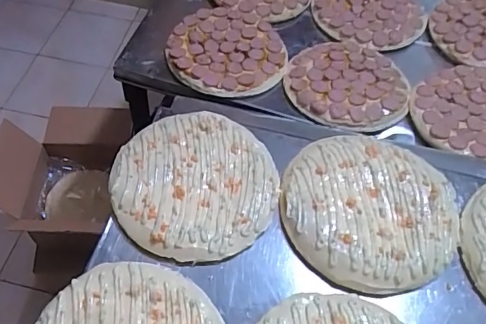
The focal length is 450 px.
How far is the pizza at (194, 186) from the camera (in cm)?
55.4
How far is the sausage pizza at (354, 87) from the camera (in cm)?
73.7
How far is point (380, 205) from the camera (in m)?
0.518
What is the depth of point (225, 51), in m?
0.750
